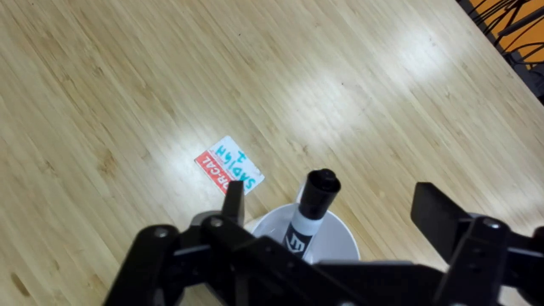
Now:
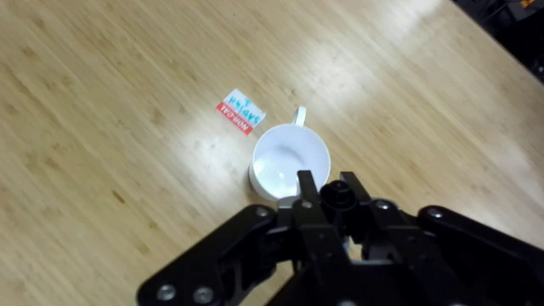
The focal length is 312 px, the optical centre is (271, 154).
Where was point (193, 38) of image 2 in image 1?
[179, 57]
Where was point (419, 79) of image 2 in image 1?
[463, 152]
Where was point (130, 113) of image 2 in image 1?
[67, 153]
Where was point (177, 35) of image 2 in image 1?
[157, 50]
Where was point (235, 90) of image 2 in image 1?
[227, 137]
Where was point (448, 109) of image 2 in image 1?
[495, 194]
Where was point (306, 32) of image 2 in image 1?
[330, 71]
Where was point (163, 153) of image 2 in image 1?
[107, 218]
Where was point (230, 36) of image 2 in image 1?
[231, 63]
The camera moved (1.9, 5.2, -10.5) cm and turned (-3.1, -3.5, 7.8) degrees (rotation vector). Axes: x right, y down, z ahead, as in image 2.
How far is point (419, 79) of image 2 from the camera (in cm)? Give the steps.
Match in image 1: (463, 152)
Lens distortion: small
Corrected for the turn = (463, 152) rotated by (3.1, 3.5, -7.8) degrees = (488, 106)
Parallax in x = 488 - 419 = 69 px
Pixels from centre = 488 - 271 = 217 px
Depth = (focal length * move right - pixels from centre * move ahead) / parallax = (312 * 1.9 - 217 * (-10.5)) / 69 = (592.8 - (-2278.5)) / 69 = 2871.3 / 69 = 41.6 cm
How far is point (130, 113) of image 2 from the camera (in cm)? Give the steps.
Match in image 1: (67, 153)
Lens distortion: small
Corrected for the turn = (67, 153) rotated by (3.1, 3.5, -7.8) degrees = (94, 162)
Parallax in y = 162 - 113 = 49 px
Pixels from centre = 162 - 154 = 8 px
Depth = (focal length * move down - pixels from centre * move ahead) / parallax = (312 * 5.2 - 8 * (-10.5)) / 49 = (1622.4 - (-84)) / 49 = 1706.4 / 49 = 34.8 cm
